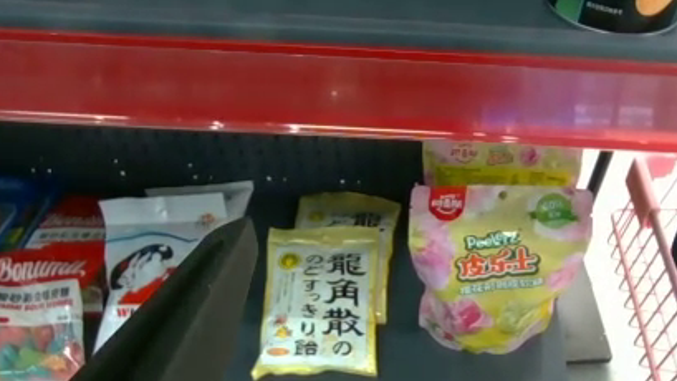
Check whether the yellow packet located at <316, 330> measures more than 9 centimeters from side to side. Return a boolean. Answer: True
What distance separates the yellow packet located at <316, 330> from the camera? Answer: About 597 millimeters.
